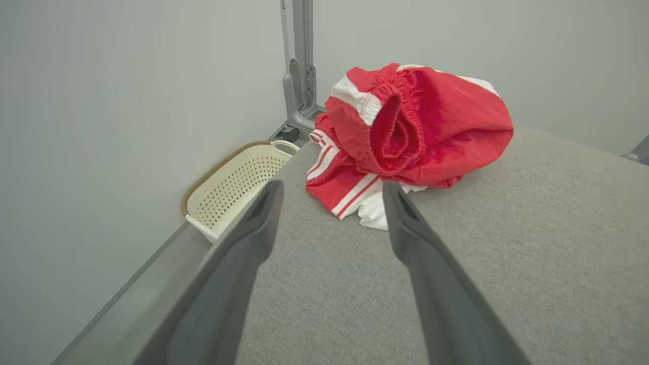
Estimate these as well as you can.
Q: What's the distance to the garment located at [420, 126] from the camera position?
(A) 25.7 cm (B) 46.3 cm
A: A
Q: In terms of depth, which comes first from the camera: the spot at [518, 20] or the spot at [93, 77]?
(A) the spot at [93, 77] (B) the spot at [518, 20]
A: A
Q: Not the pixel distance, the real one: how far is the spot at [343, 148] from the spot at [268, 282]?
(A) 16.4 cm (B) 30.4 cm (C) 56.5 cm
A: A
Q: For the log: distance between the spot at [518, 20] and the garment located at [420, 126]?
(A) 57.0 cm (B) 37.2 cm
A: A
